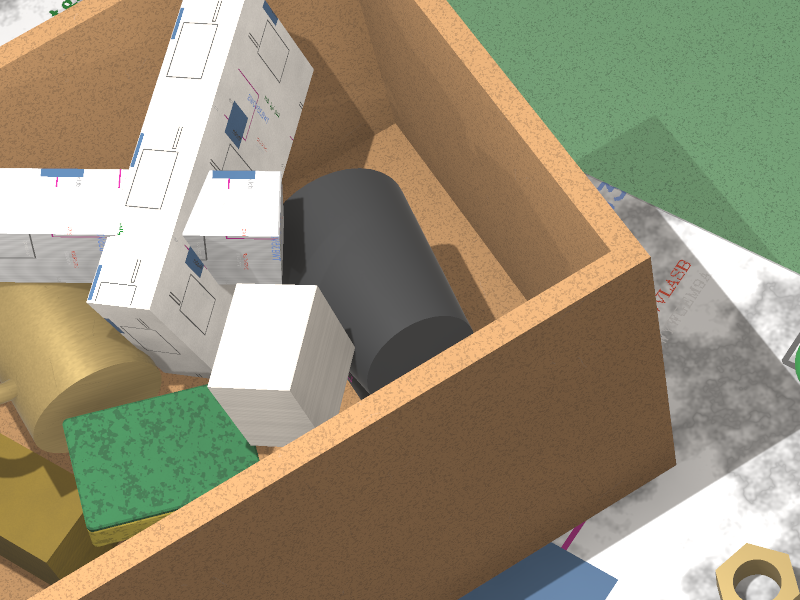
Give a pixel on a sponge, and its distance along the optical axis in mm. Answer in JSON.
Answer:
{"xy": [151, 459], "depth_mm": 1020}

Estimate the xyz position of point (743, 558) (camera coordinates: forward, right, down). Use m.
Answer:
(1.065, 0.177, 0.134)

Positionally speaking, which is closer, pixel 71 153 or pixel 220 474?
pixel 220 474

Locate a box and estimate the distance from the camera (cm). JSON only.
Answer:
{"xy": [188, 134], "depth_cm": 101.4}

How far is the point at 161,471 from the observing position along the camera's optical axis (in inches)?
40.09

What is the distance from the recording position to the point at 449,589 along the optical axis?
1088 mm

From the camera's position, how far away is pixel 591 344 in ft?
3.169

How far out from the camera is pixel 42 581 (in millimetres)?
1146

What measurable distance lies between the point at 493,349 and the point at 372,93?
343mm

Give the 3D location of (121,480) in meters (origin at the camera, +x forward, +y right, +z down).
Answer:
(1.016, -0.137, 0.089)

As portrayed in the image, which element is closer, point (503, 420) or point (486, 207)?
point (503, 420)

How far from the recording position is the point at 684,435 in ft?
3.701

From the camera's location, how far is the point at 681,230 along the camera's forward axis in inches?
46.98

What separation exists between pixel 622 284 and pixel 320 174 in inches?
13.96

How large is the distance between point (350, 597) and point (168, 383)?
0.725 ft

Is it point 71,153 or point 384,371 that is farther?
point 71,153

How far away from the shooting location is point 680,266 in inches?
46.52

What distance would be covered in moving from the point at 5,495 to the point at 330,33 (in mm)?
314

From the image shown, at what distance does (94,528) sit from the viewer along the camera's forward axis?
100.7 centimetres
